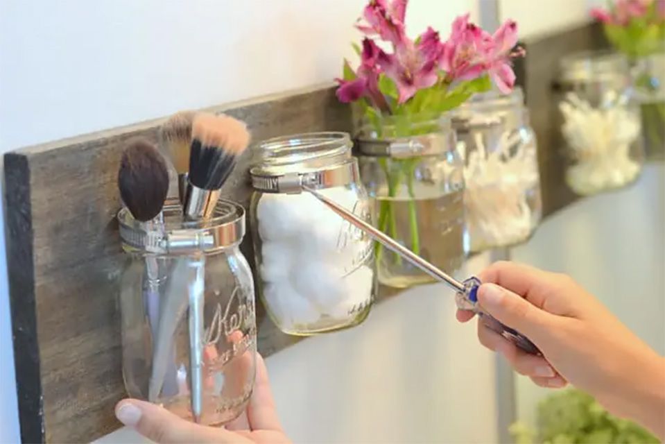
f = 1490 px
The longest measurement of the glass mason jar at column 188, row 312 is around 126 millimeters.
The glass mason jar at column 188, row 312 is approximately 75 millimeters in width.
The width across the jar of cotton swab at column 310, row 234 works out to 73 millimeters.
Along its longest axis, the jar of cotton swab at column 310, row 234 measures 124 millimeters.
